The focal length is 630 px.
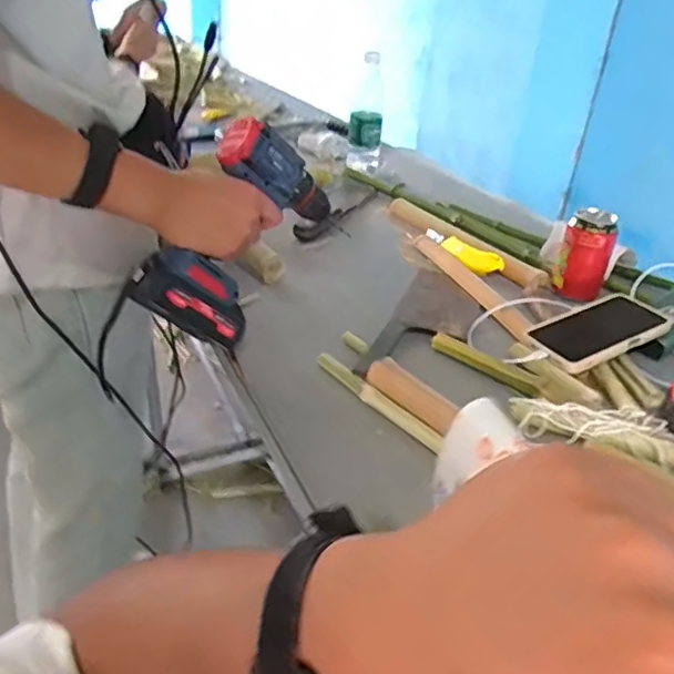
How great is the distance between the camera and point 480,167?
1.74 m

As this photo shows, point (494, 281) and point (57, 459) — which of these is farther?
point (494, 281)

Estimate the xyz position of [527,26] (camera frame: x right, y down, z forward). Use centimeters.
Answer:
(45.7, -74.7, 152.1)

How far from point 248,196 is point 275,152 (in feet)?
0.22

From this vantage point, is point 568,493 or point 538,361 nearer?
point 568,493

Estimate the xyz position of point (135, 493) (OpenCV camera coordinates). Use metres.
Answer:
(-0.269, 0.210, 0.846)

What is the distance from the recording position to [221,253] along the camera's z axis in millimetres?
623

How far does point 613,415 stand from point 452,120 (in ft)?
4.65

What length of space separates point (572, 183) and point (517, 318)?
1.05 meters

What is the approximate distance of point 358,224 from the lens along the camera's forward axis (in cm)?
106.0

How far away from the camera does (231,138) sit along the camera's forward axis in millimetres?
641

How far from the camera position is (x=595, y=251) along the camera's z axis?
829 millimetres

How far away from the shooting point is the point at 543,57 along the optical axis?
1539mm

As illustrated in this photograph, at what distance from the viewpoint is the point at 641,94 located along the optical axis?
1487mm

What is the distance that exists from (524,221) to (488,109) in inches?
27.54

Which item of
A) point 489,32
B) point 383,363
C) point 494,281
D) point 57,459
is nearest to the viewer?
point 383,363

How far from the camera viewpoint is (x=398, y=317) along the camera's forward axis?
744 millimetres

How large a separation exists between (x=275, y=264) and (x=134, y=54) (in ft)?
3.21

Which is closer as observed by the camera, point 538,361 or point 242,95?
point 538,361

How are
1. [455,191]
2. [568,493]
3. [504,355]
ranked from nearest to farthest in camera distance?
[568,493] → [504,355] → [455,191]

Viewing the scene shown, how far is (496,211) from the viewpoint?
1144mm

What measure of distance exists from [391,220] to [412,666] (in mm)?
950

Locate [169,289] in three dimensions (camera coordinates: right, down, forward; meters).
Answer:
(-0.159, -0.045, 0.600)
